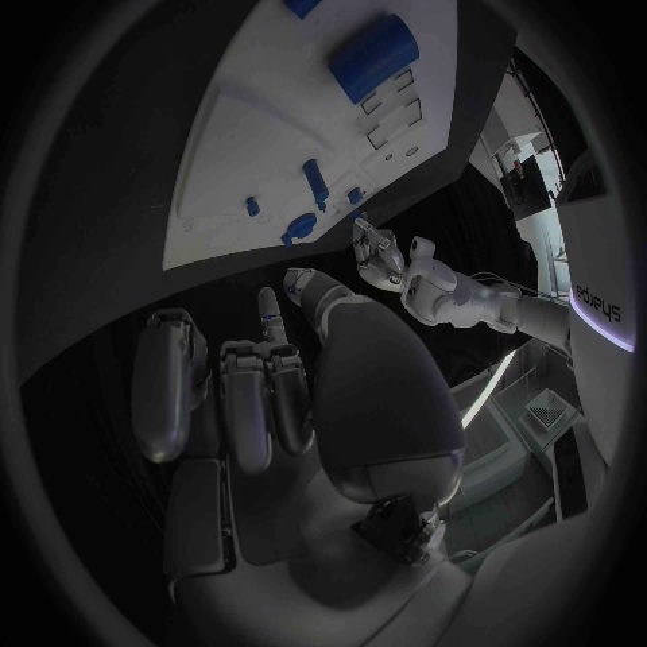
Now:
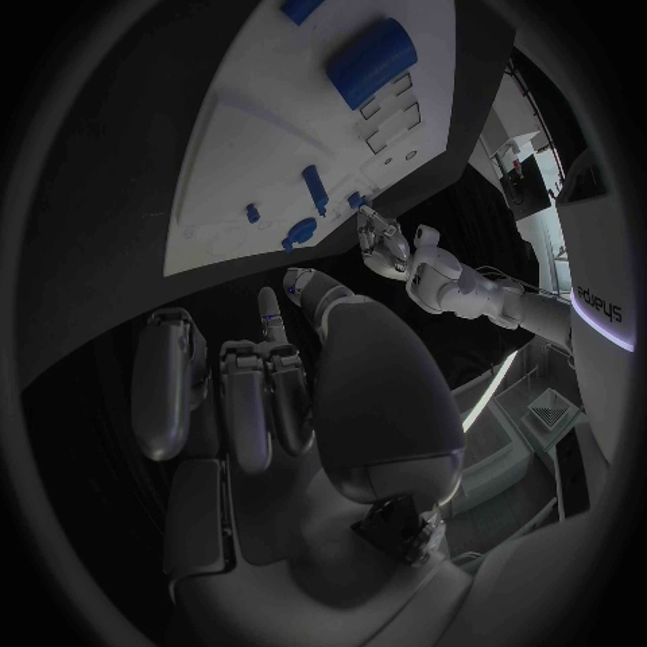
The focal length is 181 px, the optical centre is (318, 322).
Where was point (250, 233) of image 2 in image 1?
[249, 227]
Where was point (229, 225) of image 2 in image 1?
[229, 219]
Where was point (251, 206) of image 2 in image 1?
[251, 200]
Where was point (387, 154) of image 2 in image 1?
[388, 150]
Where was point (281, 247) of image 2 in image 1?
[280, 242]
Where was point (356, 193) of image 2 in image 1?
[356, 189]
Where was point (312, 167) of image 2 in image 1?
[312, 161]
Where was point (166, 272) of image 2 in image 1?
[165, 266]
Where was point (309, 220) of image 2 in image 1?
[309, 215]
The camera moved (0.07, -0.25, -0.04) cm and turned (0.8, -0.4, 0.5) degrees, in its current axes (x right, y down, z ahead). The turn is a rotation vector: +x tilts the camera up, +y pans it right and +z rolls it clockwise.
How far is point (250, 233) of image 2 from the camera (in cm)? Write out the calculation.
Same point in image 1: (249, 227)
Lens distortion: too large to triangulate
Depth ≈ 25.4 cm
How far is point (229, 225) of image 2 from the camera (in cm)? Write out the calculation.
Same point in image 1: (229, 219)
Lens distortion: too large to triangulate
Depth ≈ 20.4 cm
